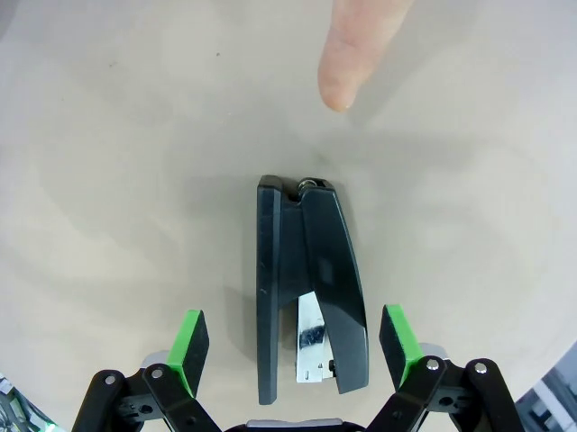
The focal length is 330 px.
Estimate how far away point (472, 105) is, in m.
0.141
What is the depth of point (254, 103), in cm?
14.7
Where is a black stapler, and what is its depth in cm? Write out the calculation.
Location: (305, 256)
Opposite edges: (256, 289), (360, 288)
Span in the image = √((360 - 256)² + (289 - 288)²) = 104 px
True span ≈ 4.6 cm
Depth = focal length · true span / span in the image = 330 · 4.6 / 104 = 14.6 cm
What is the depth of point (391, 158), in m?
0.152
